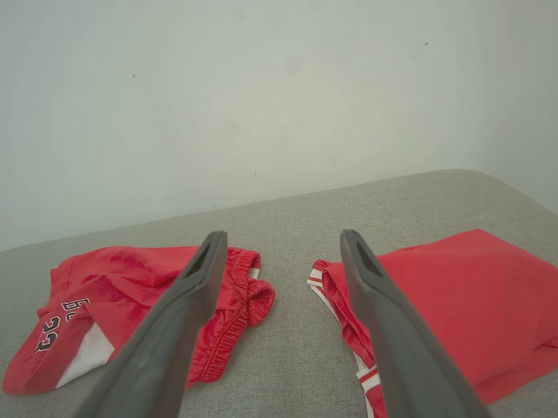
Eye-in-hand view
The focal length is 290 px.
Does the camera see the surface at <533, 89> from a shorter distance than the surface at <301, 376>? Return a boolean.
=> False
please estimate depth for the surface at <310, 110>
I need it in centimeters.
=> The camera is 58.0 cm from the surface at <310, 110>.
Estimate depth: the surface at <481, 51>. I need it in centimeters.
=> About 51.7 cm.
The surface at <160, 104> is how far from the camera? I need it in centimeters.
=> Roughly 58.0 cm from the viewpoint.
Is the separation between the surface at <267, 79> and the camera under 100 cm? Return a boolean.
=> True
